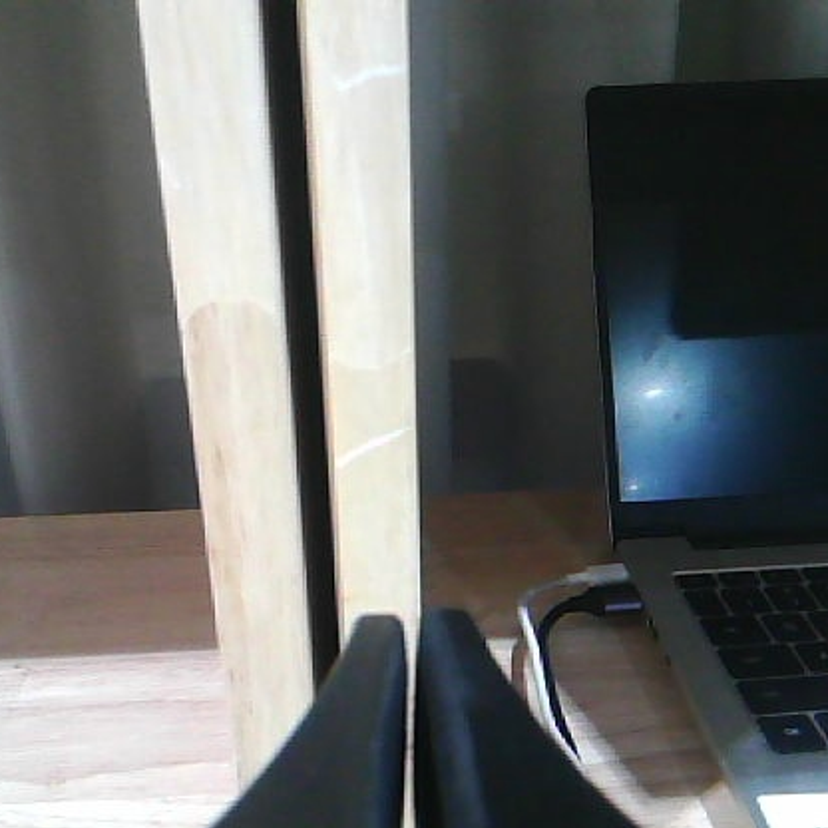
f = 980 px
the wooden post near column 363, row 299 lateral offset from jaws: 0.6 centimetres to the left
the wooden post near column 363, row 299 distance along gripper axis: 5.0 centimetres
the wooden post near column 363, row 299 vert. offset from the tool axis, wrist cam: 3.5 centimetres up
